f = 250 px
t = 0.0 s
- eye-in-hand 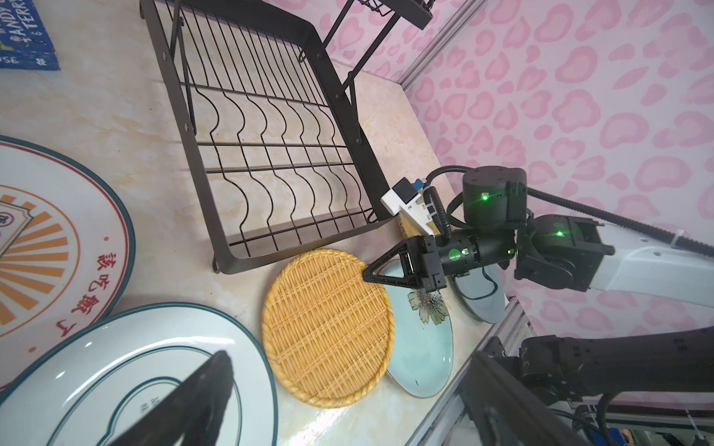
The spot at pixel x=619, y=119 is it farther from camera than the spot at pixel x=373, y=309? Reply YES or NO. YES
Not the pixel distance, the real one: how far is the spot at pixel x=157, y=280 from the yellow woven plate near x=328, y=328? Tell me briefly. Roughly 7.7 inches in a straight line.
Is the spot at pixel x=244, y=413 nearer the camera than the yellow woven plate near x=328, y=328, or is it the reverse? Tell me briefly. The spot at pixel x=244, y=413.
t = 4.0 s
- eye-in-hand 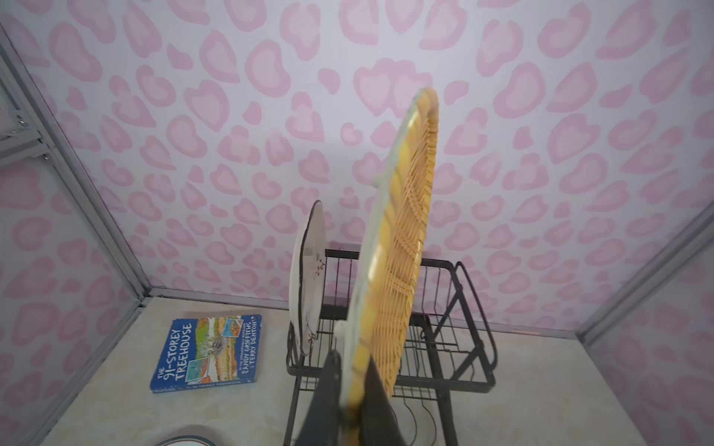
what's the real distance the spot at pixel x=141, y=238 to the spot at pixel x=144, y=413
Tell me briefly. About 13.6 inches apart.
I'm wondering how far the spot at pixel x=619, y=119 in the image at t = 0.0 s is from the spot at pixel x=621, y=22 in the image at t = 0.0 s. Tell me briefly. About 7.2 inches apart.
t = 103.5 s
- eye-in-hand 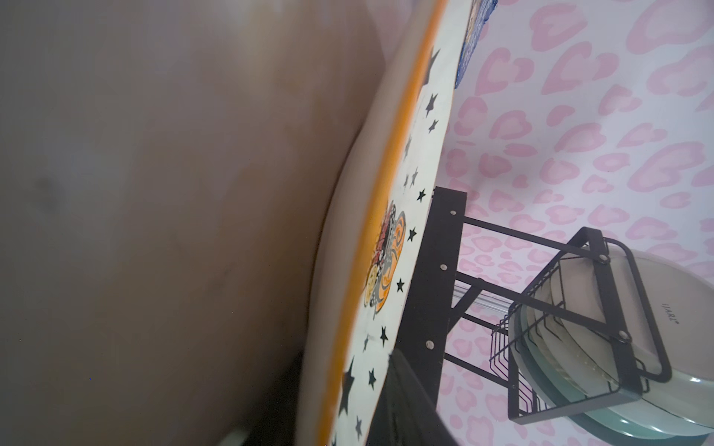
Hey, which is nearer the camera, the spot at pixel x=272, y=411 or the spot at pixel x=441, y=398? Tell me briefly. Pretty sure it's the spot at pixel x=272, y=411.
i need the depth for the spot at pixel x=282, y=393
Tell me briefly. 2.8 inches or so.
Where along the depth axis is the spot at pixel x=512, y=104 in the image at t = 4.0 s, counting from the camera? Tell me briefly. Its depth is about 15.4 inches.
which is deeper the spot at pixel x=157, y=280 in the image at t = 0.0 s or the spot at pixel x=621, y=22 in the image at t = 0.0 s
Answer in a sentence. The spot at pixel x=621, y=22 in the image at t = 0.0 s is the farther one.
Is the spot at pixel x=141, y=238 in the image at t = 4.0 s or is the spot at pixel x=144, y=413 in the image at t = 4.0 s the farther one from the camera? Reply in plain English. Farther: the spot at pixel x=141, y=238 in the image at t = 4.0 s
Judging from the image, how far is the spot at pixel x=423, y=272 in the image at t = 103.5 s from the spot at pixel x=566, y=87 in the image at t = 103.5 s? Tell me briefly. Best guess: 14.0 inches.
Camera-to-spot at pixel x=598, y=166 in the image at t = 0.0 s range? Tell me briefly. Estimated at 22.8 inches.
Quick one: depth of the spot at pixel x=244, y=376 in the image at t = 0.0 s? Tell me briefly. Estimated at 10.5 inches.
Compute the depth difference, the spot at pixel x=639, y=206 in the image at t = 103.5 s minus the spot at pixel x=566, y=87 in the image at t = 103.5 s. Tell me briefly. 3.7 inches more distance.
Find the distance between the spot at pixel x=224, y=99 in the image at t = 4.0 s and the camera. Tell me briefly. 16.4 inches or so.
